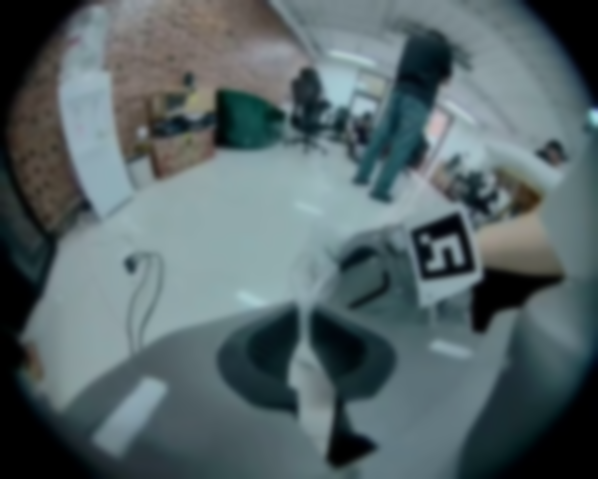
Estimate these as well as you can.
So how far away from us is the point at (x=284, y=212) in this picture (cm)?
80.8
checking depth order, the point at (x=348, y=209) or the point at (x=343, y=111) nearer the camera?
point at (x=348, y=209)
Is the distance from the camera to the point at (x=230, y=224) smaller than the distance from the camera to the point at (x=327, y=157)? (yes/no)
Yes
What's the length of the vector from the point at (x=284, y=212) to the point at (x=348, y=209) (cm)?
48.4
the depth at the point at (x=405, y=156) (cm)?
94.2
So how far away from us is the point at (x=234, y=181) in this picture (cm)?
96.7
